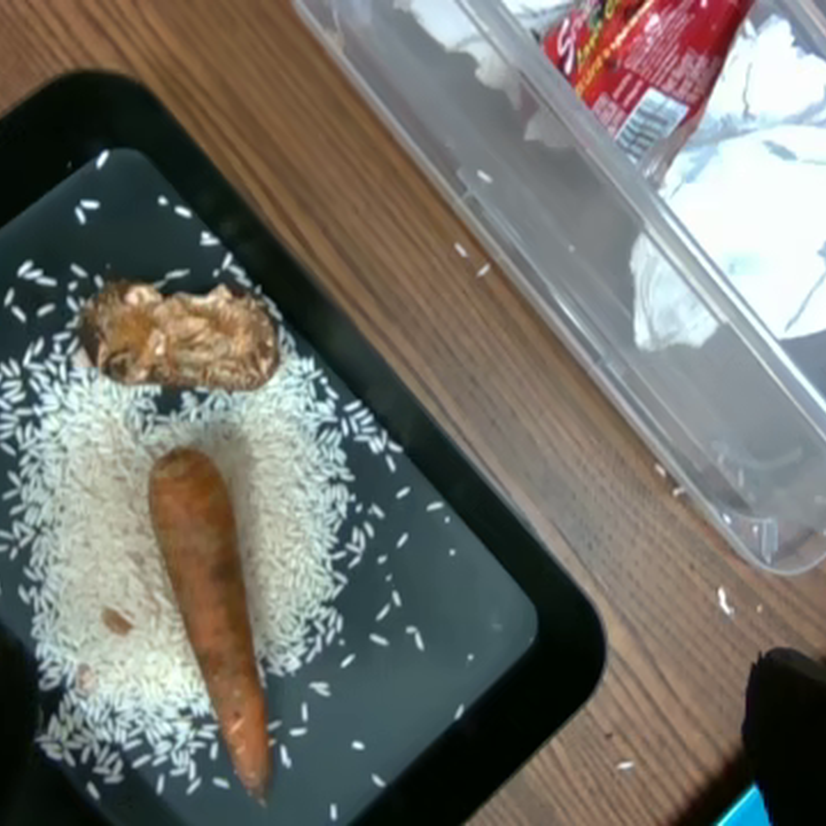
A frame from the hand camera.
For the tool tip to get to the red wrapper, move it 93 millimetres to the right, 74 millimetres up and 244 millimetres forward.
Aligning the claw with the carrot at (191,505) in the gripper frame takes 65 millimetres to the left and 60 millimetres down.
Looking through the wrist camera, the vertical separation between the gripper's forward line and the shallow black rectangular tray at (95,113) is 53 millimetres up.
